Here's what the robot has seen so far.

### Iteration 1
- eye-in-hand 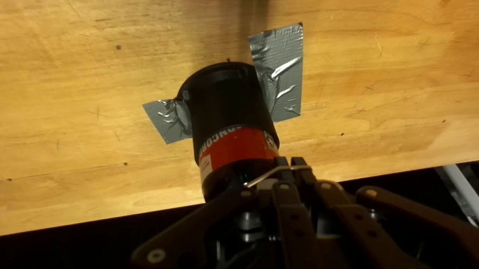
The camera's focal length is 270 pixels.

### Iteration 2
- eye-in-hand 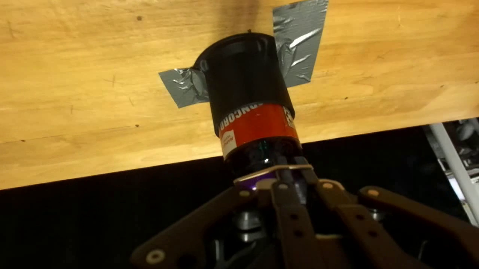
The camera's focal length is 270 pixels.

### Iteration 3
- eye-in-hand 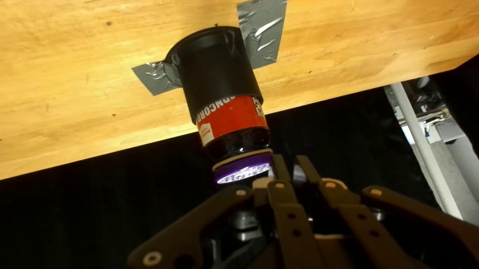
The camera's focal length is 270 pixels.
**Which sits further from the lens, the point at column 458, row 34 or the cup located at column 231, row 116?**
That would be the point at column 458, row 34.

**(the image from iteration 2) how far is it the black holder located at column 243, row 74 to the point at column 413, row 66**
It comes to 25.6 cm.

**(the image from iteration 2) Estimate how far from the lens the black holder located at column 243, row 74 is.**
Depth: 24.2 cm.

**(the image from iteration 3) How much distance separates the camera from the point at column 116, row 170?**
Roughly 71.2 cm.

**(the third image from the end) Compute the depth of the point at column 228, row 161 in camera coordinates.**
About 20.3 cm from the camera.

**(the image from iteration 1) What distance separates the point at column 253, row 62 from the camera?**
Approximately 25.8 cm.

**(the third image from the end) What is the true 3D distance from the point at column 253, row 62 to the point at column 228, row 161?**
The distance is about 10.6 cm.

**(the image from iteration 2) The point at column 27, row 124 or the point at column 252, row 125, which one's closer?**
The point at column 252, row 125.

